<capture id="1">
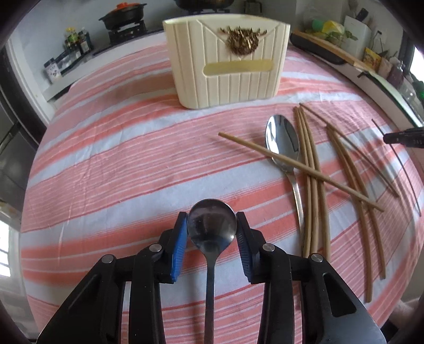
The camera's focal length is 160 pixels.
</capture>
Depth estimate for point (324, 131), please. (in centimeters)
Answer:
Point (324, 131) lies at roughly 18.9 centimetres from the camera.
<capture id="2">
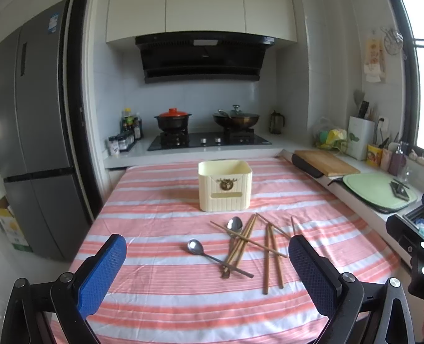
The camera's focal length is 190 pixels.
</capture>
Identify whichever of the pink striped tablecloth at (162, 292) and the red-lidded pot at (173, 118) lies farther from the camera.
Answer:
Out of the pink striped tablecloth at (162, 292) and the red-lidded pot at (173, 118), the one further from the camera is the red-lidded pot.
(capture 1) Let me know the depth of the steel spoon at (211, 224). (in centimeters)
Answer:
The range from the camera to the steel spoon at (211, 224) is 9.8 centimetres.
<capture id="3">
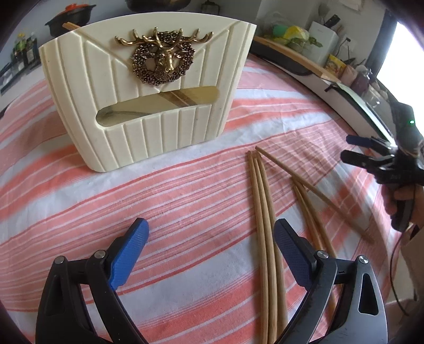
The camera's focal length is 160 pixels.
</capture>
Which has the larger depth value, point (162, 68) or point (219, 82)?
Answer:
Comparing point (162, 68) with point (219, 82), the object at greater depth is point (219, 82).
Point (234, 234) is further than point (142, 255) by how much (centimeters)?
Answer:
With point (142, 255) set to zero depth, point (234, 234) sits at 2.3 centimetres.
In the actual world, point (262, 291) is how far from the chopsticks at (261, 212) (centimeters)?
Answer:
The distance separating point (262, 291) and the chopsticks at (261, 212) is roughly 6.9 centimetres.
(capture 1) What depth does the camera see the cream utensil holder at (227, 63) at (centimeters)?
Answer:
The distance between the lens and the cream utensil holder at (227, 63) is 16.2 centimetres.
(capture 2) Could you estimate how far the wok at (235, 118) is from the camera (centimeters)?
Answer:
The wok at (235, 118) sits 115.5 centimetres from the camera.
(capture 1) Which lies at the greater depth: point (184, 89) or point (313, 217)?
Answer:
Of point (184, 89) and point (313, 217), the more distant from the viewpoint is point (184, 89).
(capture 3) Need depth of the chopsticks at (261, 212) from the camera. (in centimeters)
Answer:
By my estimate, the chopsticks at (261, 212) are 13.5 centimetres from the camera.
